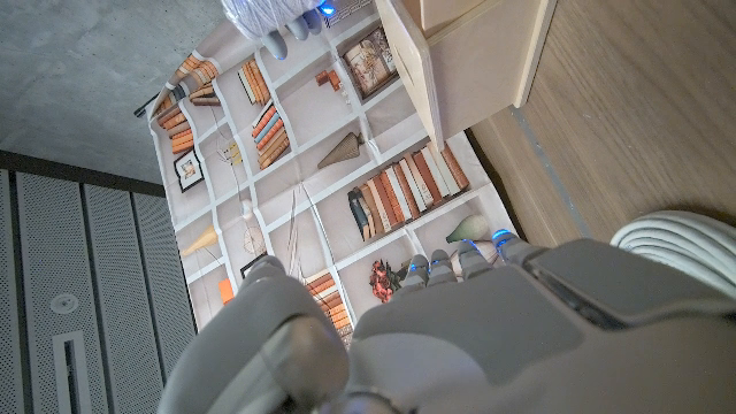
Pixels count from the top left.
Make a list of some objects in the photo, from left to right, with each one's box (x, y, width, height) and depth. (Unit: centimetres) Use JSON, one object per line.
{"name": "printed bookshelf backdrop", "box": [148, 1, 365, 343], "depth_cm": 66.6}
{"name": "light wooden box", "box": [150, 7, 363, 322], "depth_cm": 69.3}
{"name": "light wooden box", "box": [376, 0, 181, 148], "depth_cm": 22.1}

